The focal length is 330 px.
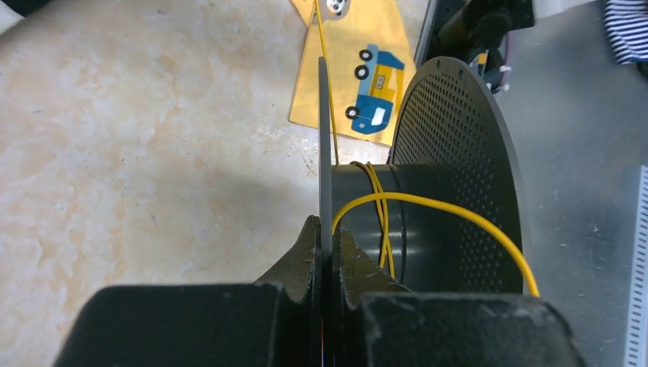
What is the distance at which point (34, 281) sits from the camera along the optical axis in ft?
0.962

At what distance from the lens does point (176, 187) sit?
13.40 inches

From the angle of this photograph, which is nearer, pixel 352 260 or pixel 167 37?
pixel 352 260

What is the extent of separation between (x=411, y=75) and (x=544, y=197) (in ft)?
0.921

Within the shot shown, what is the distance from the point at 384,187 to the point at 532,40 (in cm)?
52.0

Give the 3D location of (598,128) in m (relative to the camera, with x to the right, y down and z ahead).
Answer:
(0.456, -0.094, 0.552)

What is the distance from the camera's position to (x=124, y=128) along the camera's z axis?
0.331 meters

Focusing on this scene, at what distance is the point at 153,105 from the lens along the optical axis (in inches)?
13.47

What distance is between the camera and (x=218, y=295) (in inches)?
1.35

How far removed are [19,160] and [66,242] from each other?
0.284 feet

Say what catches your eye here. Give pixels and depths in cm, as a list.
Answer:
- spool (428, 222): 16.6 cm
- tabletop (115, 153): 32.6 cm

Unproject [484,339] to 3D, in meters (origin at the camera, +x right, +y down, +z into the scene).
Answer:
(0.015, 0.015, 0.031)

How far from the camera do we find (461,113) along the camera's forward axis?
154mm

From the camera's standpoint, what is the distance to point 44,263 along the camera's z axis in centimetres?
29.7

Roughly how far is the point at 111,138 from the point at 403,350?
37.6 cm

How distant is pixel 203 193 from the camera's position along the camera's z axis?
34.9 cm

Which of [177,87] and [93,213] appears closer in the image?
[93,213]

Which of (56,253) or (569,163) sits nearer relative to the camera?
(56,253)
